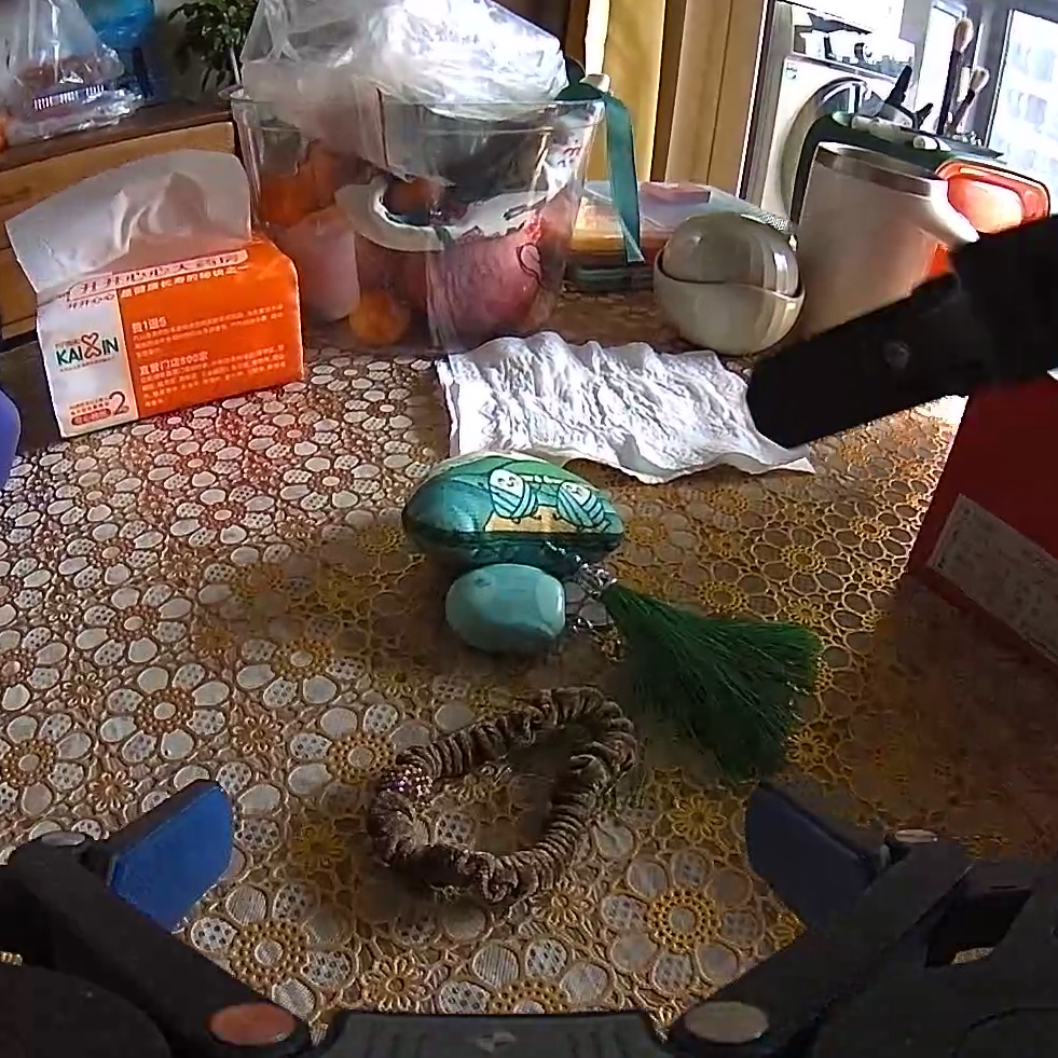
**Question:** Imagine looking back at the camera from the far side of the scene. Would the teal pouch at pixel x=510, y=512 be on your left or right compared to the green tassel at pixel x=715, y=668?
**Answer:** right

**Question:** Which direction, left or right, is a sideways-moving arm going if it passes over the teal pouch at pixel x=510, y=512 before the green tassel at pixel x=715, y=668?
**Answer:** right

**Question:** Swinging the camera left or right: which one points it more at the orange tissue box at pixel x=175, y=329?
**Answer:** left

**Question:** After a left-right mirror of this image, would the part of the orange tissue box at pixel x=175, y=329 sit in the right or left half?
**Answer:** right

